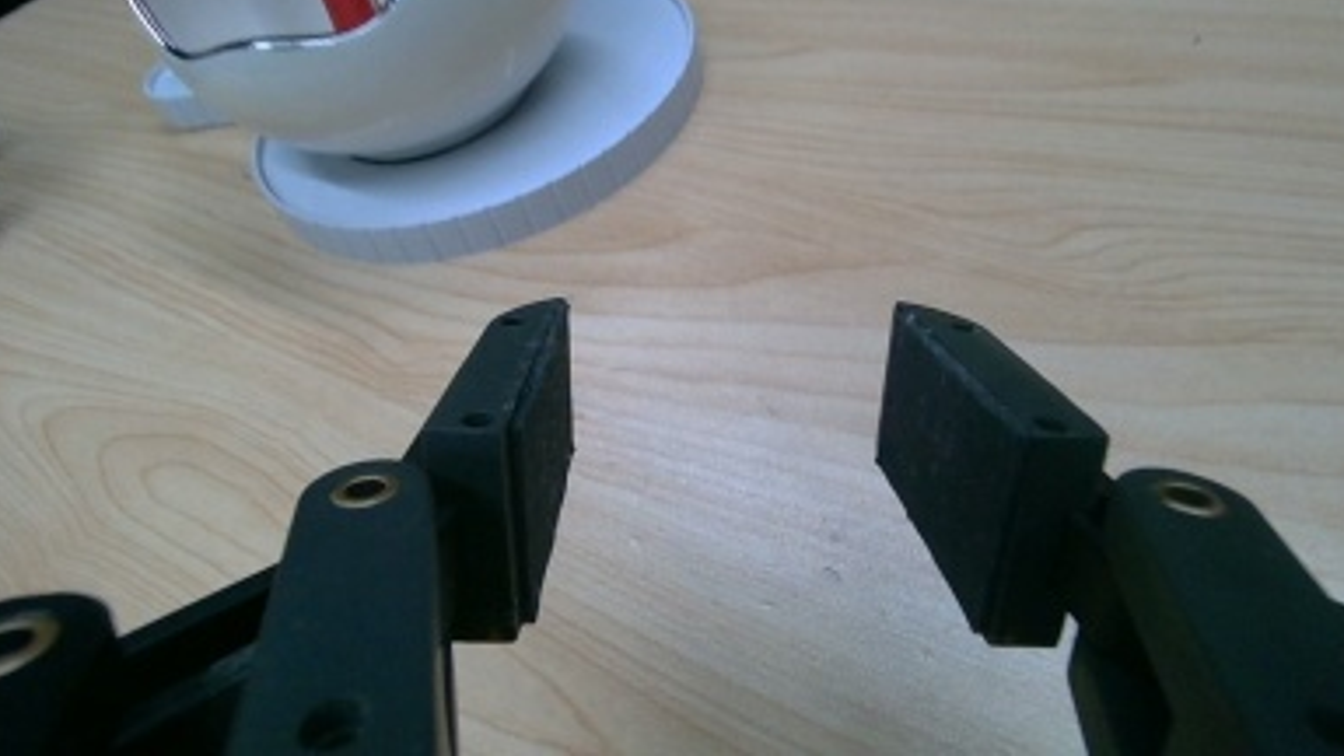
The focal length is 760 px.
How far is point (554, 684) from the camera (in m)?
0.15
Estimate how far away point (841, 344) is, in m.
0.19
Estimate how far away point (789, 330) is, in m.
0.19
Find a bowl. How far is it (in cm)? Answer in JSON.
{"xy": [383, 82], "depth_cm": 20.5}
